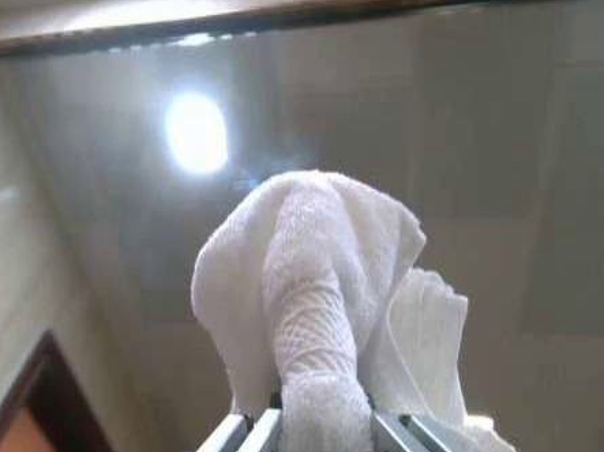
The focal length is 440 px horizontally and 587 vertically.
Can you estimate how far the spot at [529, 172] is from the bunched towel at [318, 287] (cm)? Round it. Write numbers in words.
one hundred centimetres
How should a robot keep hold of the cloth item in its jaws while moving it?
Keep a firm grip on the bunched fabric.
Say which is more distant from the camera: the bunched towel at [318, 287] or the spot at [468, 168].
the spot at [468, 168]
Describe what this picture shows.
A gripper holds a bunched white towel in front of a shiny, tiled-looking grey surface with a bright light glaring on it.
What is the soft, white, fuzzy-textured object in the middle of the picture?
It is a white terry cloth towel.
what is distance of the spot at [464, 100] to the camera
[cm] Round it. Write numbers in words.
ninety-nine centimetres
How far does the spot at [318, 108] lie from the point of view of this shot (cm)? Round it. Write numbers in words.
one hundred five centimetres
